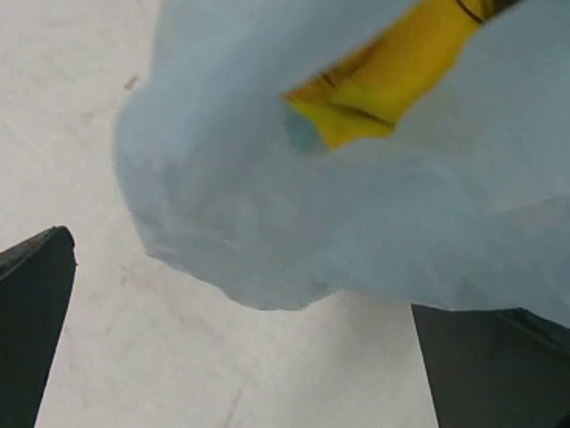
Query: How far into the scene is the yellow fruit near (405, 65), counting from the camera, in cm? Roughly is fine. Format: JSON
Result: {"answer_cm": 25}
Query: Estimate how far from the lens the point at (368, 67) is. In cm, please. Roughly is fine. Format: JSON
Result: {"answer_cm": 25}
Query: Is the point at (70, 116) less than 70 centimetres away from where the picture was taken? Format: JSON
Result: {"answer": true}
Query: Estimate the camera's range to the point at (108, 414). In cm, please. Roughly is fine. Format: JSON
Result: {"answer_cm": 35}
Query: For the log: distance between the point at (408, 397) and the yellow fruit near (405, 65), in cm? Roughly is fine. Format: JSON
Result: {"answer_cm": 17}
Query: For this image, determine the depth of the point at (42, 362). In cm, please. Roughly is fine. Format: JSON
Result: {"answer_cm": 13}
